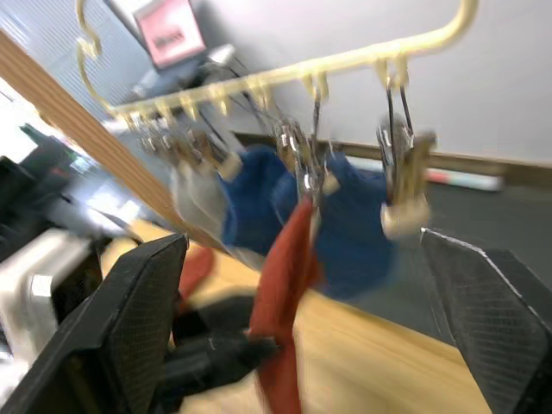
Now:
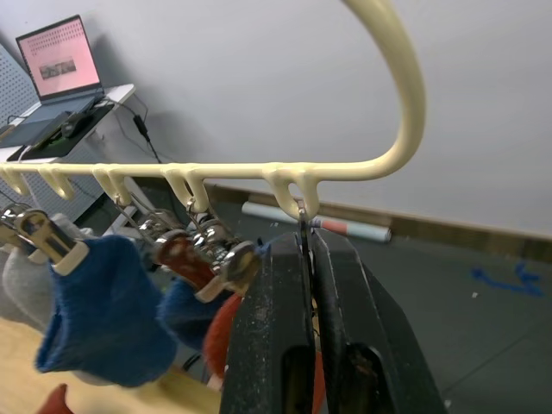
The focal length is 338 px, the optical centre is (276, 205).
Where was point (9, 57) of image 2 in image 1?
[127, 33]
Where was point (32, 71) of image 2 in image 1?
[148, 42]
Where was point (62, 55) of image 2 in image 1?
[171, 24]
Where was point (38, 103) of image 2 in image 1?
[153, 71]
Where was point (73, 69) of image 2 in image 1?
[181, 36]
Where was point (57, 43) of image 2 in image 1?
[166, 13]
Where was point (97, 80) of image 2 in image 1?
[201, 44]
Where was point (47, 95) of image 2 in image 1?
[161, 63]
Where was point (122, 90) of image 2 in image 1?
[223, 50]
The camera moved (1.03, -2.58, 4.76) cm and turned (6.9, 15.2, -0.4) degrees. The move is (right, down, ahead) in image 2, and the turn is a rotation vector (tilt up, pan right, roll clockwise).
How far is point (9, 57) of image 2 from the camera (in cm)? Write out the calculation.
Match in image 1: (127, 33)
Lens distortion: small
Corrected for the turn = (127, 33) rotated by (-6.9, -15.2, 0.4) degrees = (17, 56)
Shift in x = 17 - 9 = 8 px, too small to triangulate
Depth by eye ~ 129.3 cm
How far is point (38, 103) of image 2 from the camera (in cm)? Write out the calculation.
Match in image 1: (153, 71)
Lens distortion: small
Corrected for the turn = (153, 71) rotated by (-6.9, -15.2, 0.4) degrees = (47, 100)
Shift in x = 47 - 38 = 9 px, too small to triangulate
Depth by eye ~ 119.4 cm
